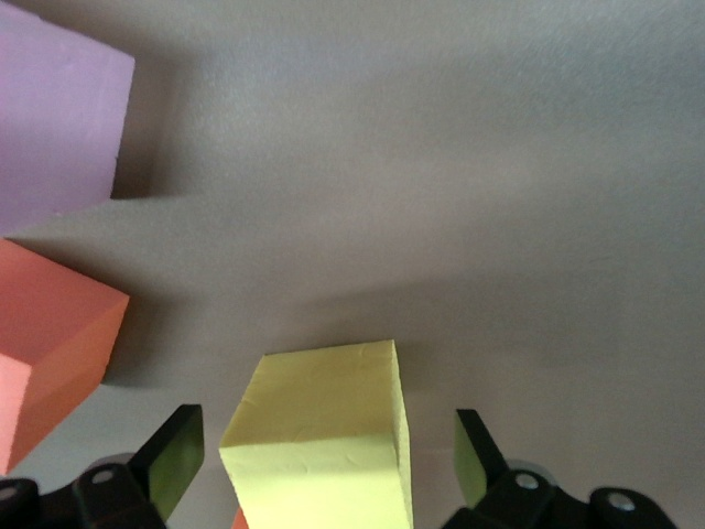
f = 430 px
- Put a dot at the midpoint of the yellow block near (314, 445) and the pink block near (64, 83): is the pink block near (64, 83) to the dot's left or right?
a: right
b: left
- b
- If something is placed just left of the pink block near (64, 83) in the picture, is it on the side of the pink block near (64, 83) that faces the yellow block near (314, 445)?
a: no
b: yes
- a
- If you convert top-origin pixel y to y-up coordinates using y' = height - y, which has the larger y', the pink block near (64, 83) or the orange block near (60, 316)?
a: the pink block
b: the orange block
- a
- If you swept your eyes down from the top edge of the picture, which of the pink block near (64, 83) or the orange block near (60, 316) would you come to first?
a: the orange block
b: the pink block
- b
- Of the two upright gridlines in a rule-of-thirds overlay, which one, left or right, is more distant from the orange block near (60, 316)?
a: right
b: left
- a
